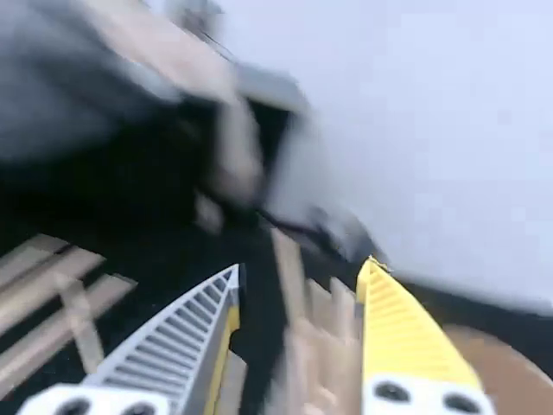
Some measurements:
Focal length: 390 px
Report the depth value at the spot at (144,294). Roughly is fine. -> roughly 42 centimeters
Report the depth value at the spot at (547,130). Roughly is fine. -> roughly 63 centimeters
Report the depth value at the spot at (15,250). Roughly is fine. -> roughly 42 centimeters
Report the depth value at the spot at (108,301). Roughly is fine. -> roughly 40 centimeters
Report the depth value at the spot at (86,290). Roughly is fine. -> roughly 40 centimeters
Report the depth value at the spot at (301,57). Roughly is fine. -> roughly 77 centimeters
